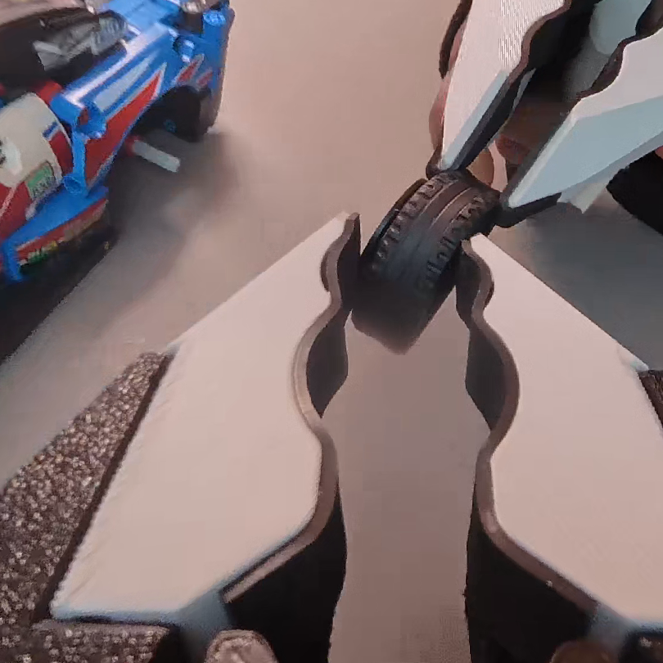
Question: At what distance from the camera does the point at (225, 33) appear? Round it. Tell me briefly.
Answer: 23 centimeters, roughly.

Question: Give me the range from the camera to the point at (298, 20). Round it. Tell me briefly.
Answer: Approximately 32 centimeters.

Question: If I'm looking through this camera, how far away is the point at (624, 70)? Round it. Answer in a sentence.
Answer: The camera is 14 centimeters from the point at (624, 70).

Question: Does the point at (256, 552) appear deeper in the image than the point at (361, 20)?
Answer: no

